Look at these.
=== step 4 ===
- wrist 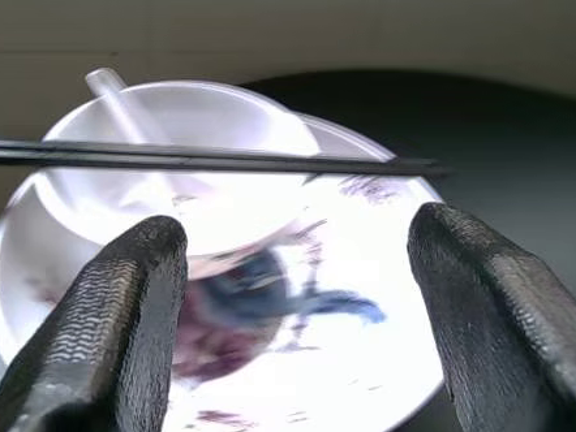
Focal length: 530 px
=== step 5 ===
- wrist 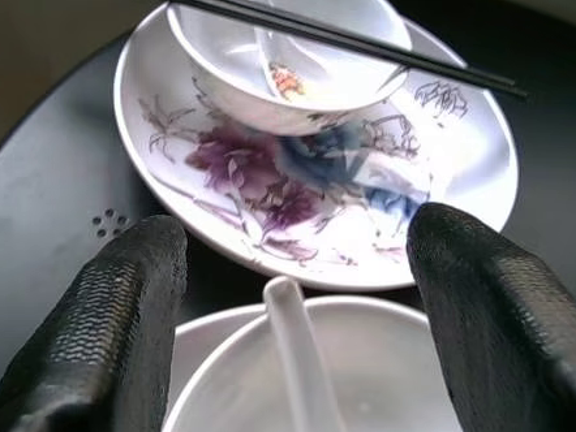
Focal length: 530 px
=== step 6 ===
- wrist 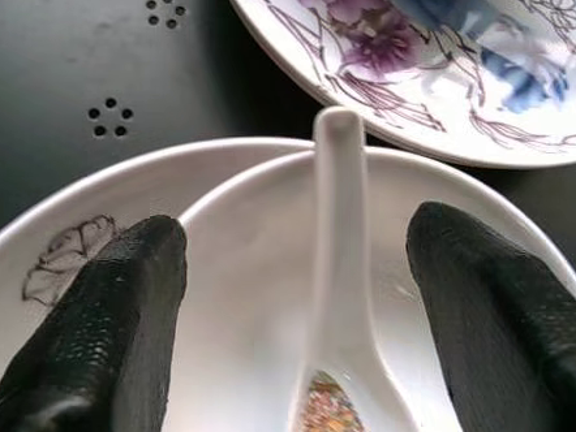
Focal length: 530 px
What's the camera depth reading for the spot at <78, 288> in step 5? 2.7 in
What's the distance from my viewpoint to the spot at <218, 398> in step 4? 8.7 in
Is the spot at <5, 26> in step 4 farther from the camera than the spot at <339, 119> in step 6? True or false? True
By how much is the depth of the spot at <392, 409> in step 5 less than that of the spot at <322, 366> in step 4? 1.9 in
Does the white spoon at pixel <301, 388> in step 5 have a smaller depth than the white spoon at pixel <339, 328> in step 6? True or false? False
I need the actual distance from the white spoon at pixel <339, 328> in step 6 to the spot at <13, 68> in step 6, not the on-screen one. 5.9 in
